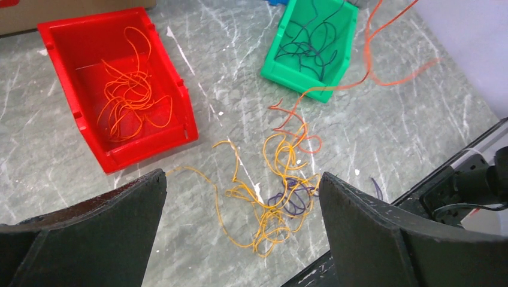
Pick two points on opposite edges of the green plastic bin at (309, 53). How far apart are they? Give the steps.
Real size ~ 12.1 cm
Edge pixels: (278, 29), (350, 57)
Size in pixels = sqrt((350 - 278)**2 + (57 - 29)**2) = 77 px
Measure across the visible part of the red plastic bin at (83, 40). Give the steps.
Real size ~ 11.8 cm
Edge pixels: (68, 101), (169, 61)
Size in pixels = sqrt((169 - 68)**2 + (101 - 61)**2) = 109 px
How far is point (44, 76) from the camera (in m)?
0.345
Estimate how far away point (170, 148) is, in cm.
33.3
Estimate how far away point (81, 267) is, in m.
0.076
